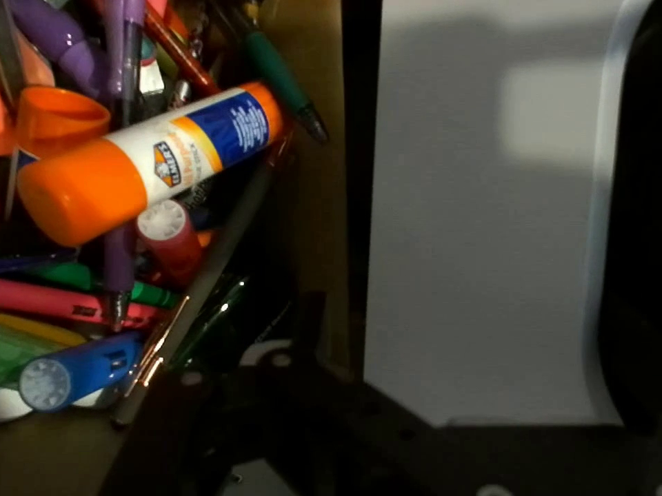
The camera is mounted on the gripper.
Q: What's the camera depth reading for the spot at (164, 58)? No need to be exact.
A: Roughly 22 cm.
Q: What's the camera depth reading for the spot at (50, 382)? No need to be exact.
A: Roughly 17 cm.
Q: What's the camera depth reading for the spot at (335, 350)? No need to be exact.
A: Roughly 23 cm.
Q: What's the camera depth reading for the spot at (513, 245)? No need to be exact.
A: Roughly 15 cm.
